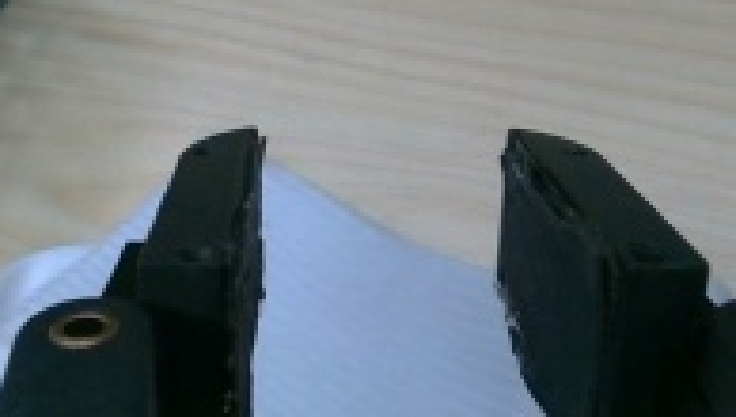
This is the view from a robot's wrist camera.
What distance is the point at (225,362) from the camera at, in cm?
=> 7.6 centimetres
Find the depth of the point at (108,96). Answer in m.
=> 0.225 metres
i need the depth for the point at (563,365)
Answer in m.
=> 0.085 metres
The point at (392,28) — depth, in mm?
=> 223 millimetres
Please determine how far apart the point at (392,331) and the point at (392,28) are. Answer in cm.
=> 8.5 centimetres
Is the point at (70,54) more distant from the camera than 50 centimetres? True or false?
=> false
